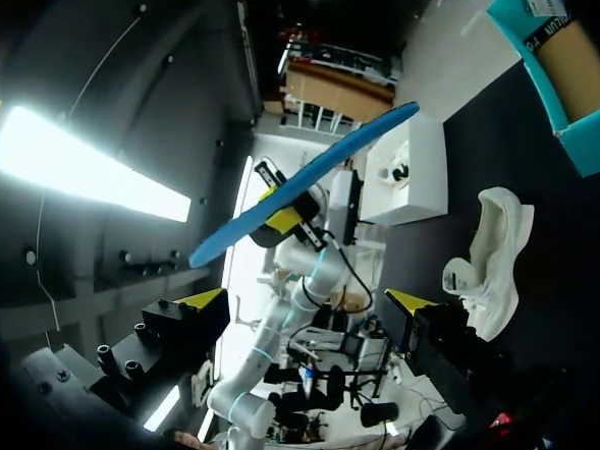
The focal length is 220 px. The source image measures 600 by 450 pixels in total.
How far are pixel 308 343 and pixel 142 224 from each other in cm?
282.6

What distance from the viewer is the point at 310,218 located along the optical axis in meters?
0.300

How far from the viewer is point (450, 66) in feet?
4.163

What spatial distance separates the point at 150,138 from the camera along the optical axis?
7.792ft

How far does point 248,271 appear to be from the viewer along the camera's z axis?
4.865 metres

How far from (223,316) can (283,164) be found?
202.07 inches

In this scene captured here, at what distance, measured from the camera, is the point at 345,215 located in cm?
176.3

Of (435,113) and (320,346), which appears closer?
(435,113)

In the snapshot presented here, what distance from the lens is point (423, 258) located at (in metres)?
0.579

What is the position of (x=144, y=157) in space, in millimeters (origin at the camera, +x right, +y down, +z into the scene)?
(-2223, -929, 2368)

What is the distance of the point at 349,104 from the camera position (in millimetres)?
3113

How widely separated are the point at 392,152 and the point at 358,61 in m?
2.975

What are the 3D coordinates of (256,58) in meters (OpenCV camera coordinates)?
(-0.910, -3.297, 3.298)

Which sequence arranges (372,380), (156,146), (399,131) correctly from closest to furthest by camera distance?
(399,131)
(372,380)
(156,146)

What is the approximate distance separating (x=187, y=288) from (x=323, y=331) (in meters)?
3.640

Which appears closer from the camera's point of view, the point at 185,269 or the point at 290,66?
the point at 290,66

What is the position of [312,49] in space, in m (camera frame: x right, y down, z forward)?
(0.161, -2.672, 2.488)

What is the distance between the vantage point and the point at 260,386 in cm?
419.6

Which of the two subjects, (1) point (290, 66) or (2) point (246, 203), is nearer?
(1) point (290, 66)

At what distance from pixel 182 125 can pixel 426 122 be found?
3786mm

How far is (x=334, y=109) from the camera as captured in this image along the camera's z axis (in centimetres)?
340.7

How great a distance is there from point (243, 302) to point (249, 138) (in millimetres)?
4158

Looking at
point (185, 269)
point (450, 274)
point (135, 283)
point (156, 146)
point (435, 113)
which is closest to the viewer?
point (450, 274)
